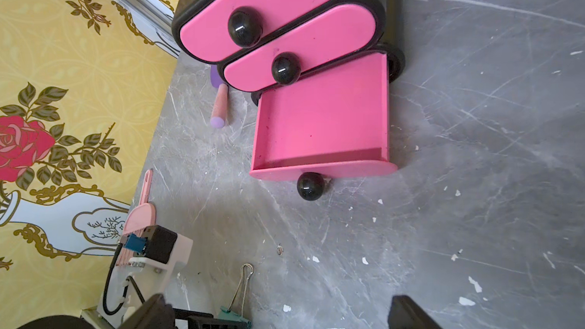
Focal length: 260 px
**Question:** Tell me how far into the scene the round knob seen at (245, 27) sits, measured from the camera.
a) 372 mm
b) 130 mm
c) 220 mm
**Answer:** c)

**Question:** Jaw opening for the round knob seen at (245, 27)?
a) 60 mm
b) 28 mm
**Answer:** b)

